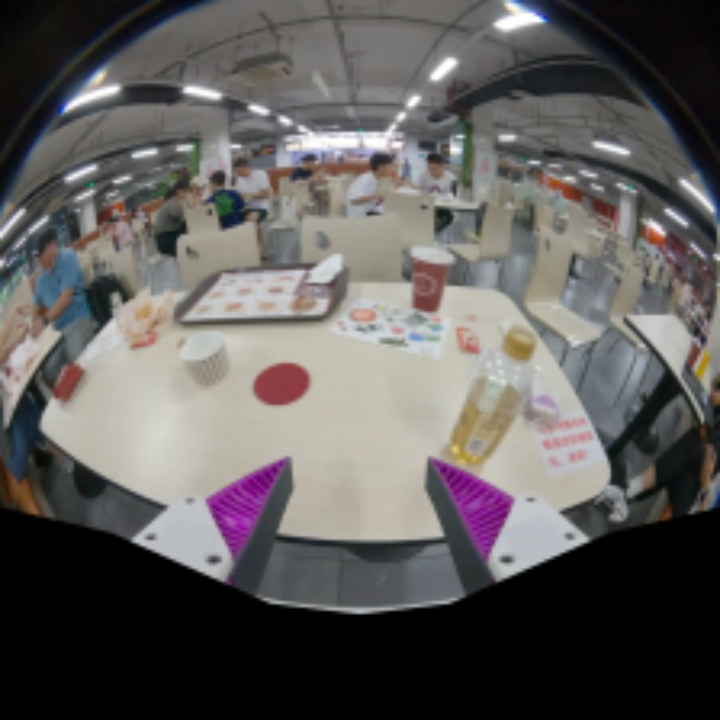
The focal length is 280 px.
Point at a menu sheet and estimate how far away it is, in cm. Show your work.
Location: (409, 332)
Endpoints: (345, 313), (445, 339)
Span in pixels = sqrt((445 - 345)**2 + (339 - 313)**2) = 103 px
Real span ~ 20.6 cm
Depth = focal length * real span / span in pixels = 280 * 20.6 / 103 = 56.0 cm
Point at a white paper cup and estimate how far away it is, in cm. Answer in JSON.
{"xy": [207, 345], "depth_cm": 43.1}
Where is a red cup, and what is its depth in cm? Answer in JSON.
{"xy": [432, 265], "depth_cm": 51.1}
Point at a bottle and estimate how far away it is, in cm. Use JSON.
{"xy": [499, 380], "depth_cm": 21.7}
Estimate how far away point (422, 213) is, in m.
1.597
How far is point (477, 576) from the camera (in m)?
0.060
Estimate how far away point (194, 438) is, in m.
0.326
